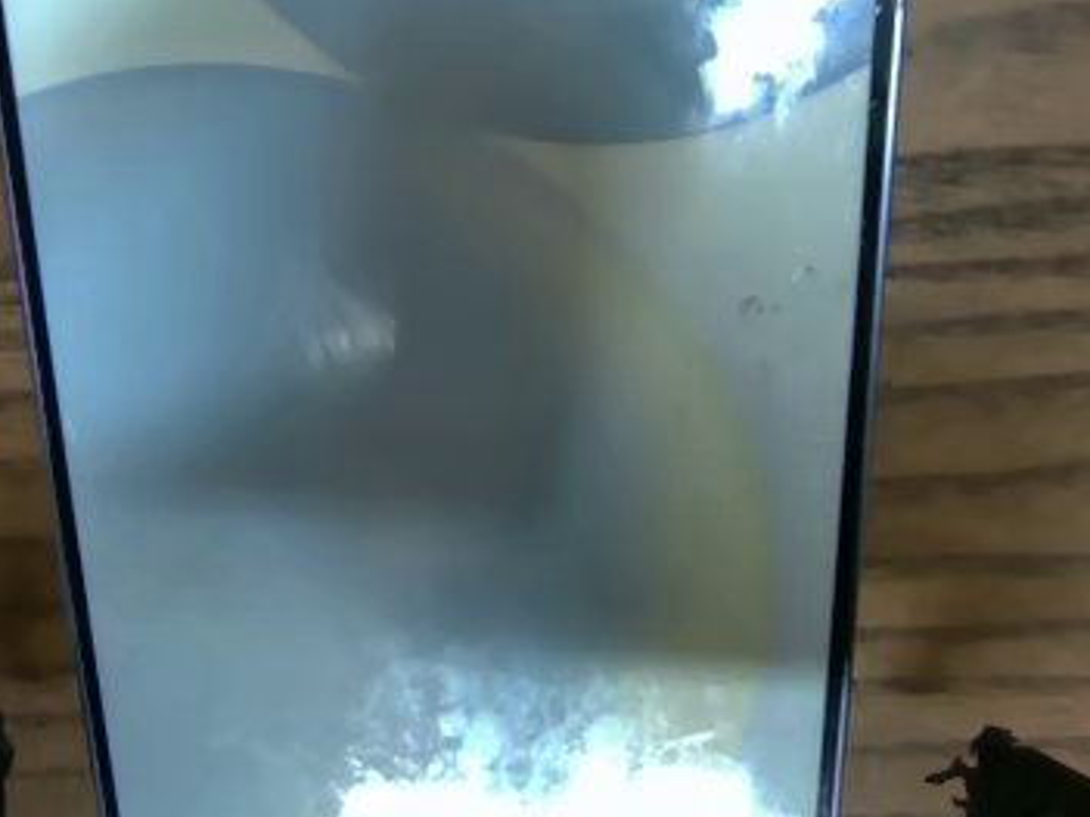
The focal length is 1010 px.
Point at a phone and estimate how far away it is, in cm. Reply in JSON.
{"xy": [448, 125], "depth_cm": 8.8}
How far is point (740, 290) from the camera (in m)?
0.092
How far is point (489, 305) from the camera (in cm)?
9.2
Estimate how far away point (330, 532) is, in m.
0.097
